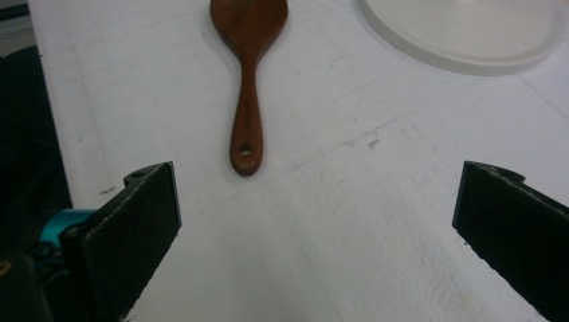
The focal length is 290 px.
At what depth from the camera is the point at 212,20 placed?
0.870ft

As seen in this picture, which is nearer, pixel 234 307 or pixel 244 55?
pixel 234 307

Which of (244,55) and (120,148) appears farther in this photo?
(244,55)

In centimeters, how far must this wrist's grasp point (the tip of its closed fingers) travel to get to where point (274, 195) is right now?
9.0

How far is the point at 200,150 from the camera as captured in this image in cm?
21.4

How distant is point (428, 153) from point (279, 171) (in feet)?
0.368

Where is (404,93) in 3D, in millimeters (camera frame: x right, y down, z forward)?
(102, -57, 247)

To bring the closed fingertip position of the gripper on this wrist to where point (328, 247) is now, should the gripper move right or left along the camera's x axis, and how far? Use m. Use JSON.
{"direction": "right", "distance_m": 0.019}

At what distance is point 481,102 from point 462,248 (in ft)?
0.432

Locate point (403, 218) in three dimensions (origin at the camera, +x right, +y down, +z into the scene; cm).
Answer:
(7.9, 3.8, 19.3)

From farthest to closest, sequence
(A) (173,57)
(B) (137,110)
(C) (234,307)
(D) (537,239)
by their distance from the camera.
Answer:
(A) (173,57) → (B) (137,110) → (C) (234,307) → (D) (537,239)

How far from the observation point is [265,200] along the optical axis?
197 mm

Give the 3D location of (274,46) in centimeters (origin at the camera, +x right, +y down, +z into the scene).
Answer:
(-0.9, -10.6, 26.9)

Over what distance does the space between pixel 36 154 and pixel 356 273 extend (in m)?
0.340

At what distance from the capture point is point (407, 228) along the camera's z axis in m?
0.189

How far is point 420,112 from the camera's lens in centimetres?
23.7

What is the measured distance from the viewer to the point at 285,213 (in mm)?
192

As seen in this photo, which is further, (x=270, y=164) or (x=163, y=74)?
(x=163, y=74)

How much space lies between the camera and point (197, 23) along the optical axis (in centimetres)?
28.1

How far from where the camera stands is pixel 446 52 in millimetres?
256

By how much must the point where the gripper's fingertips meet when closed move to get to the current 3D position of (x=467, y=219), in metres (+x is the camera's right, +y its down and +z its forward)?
(0.048, 0.012, -0.022)

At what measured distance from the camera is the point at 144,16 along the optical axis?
11.11 inches

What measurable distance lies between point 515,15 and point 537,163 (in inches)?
6.41

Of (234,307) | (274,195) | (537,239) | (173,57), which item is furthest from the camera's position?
(173,57)

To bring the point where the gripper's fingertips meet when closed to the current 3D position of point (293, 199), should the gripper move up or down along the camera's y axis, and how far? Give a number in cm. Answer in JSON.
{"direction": "down", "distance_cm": 2.0}

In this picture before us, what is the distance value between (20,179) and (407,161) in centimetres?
36.2

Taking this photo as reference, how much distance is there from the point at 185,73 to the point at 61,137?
4.16 inches
